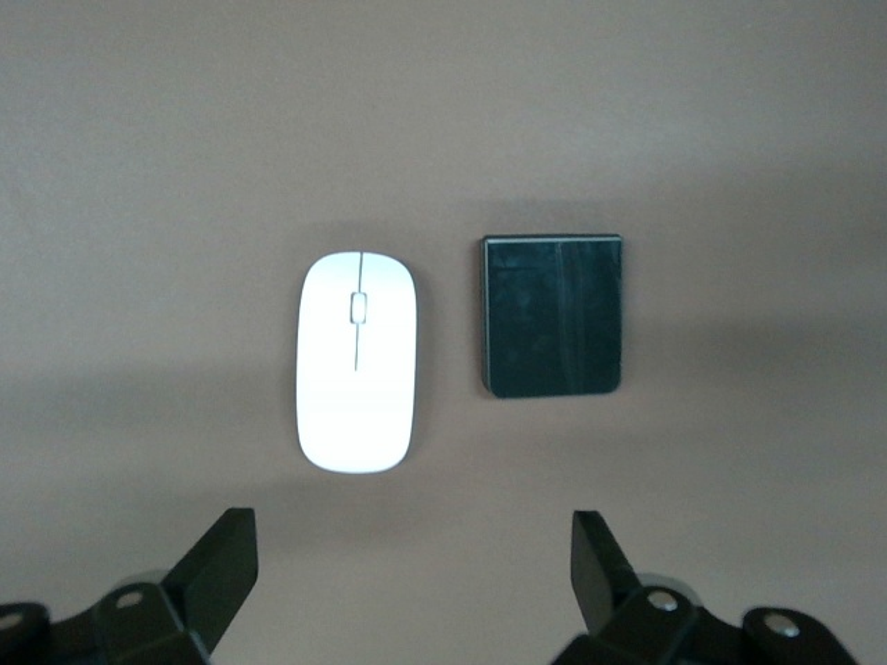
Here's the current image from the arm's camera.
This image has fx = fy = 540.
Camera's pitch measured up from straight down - 7 degrees
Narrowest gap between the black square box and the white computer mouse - 0.04 metres
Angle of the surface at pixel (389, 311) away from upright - 83 degrees
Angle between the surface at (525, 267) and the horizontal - 0 degrees
